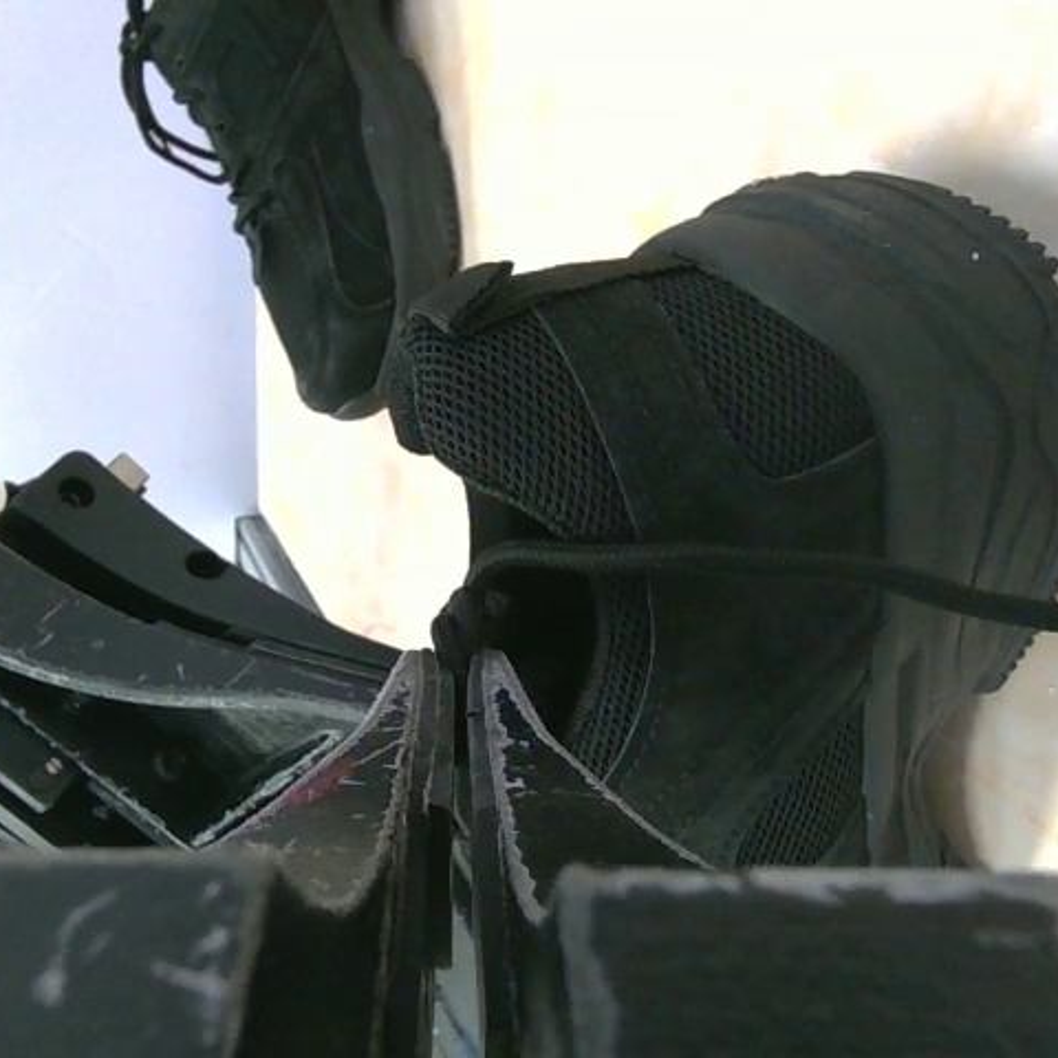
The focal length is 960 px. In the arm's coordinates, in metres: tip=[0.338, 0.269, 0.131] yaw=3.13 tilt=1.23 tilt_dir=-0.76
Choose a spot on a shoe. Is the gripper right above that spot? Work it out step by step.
Shoe: at (294, 78)
Where the gripper would land: (957, 594)
Gap right in the image ≈ -0.259 m
Gap up in the image ≈ 0.159 m
Image right, in the arm's axes = (cos(yaw), sin(yaw)) = (cos(3.13), sin(3.13)) = (-1.000, 0.012)
Image up, in the arm's axes = (-sin(yaw), cos(yaw)) = (-0.012, -1.000)
Move = gap right × image right + gap up × image up = -0.259 × (-1.000, 0.012) + 0.159 × (-0.012, -1.000) = (0.257, -0.162) m
Goal = tip + move = (0.338, 0.269) + (0.257, -0.162) = (0.595, 0.107) m
Distance to move = √(0.257² + (-0.162)²) = 0.304 m
Lined up (within 0.02 m)? 0.304 ≥ 0.02, so no
